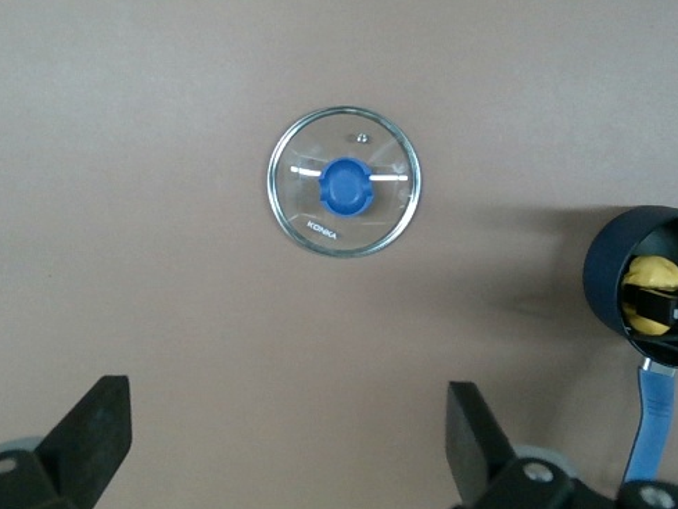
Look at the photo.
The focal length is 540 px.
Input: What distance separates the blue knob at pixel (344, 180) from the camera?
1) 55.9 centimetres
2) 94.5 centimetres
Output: 1
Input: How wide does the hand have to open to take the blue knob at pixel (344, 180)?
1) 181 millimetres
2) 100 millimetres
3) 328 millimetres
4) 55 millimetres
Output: 4
